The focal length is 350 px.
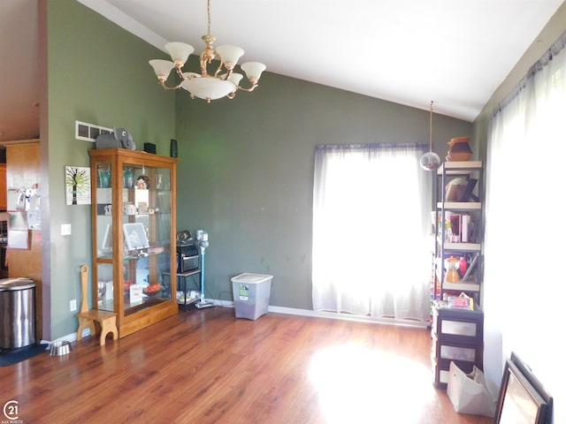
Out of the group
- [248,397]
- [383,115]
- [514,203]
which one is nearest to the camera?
[514,203]

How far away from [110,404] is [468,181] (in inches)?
126

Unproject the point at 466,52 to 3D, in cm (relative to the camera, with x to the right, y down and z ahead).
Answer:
(115, -100, 221)

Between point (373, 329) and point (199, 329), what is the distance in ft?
6.44

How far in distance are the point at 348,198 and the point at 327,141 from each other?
0.75 meters

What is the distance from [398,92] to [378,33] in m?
1.34

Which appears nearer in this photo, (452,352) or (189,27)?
(452,352)

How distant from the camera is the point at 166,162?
14.1 feet

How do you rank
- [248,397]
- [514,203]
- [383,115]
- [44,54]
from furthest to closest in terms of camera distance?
[383,115]
[44,54]
[248,397]
[514,203]

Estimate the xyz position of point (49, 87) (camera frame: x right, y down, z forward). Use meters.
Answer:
(-2.17, -1.15, 3.27)

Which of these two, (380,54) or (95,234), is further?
(95,234)

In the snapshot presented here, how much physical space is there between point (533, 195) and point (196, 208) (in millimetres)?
4005

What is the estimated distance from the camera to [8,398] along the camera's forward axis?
98.2 inches

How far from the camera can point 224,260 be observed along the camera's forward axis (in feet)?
15.8

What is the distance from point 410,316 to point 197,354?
2388 mm

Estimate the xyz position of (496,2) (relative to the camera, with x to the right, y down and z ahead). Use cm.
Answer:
(99, -97, 163)

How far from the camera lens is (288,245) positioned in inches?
178

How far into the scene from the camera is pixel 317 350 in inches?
135

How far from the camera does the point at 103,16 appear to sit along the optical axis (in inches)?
149

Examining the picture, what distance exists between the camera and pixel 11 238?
3658mm

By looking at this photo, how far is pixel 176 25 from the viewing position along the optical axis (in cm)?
373

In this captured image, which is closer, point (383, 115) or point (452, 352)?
point (452, 352)

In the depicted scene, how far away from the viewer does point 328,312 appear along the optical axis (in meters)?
4.36
